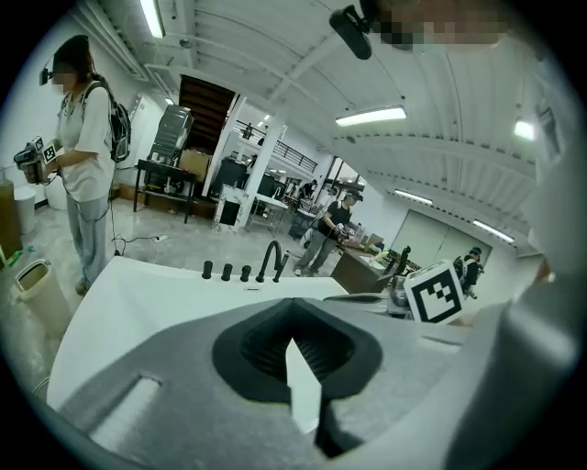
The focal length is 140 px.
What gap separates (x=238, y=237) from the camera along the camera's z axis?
2451 mm

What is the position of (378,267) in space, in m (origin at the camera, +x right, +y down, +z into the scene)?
(0.902, 0.372, 1.310)

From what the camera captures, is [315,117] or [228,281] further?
[315,117]

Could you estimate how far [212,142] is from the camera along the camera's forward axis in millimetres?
3296

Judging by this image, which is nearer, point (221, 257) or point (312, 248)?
point (221, 257)

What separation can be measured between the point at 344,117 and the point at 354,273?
225.6 centimetres

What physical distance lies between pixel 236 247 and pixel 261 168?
1.665m

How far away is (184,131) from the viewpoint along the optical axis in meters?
1.953

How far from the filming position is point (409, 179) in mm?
3052

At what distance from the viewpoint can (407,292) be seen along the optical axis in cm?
12.0

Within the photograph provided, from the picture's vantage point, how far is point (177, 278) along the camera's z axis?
515 mm

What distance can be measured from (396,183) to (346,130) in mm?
2461

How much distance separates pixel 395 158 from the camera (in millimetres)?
2553

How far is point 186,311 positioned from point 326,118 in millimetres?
3561

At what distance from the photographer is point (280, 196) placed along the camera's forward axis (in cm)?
334.3

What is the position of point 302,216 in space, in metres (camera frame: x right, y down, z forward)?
(0.238, -0.430, 3.599)

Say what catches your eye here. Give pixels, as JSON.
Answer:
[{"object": "tub", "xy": [57, 195]}]

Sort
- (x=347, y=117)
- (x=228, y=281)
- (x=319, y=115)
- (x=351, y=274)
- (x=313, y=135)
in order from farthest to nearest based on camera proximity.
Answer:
(x=313, y=135) → (x=319, y=115) → (x=347, y=117) → (x=351, y=274) → (x=228, y=281)
